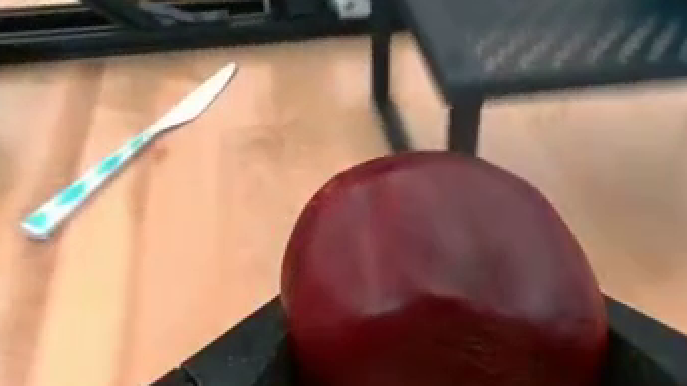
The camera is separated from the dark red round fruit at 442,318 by 0.078 m.
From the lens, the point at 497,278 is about 0.080 m away.
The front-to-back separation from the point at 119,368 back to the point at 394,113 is 0.164 m.
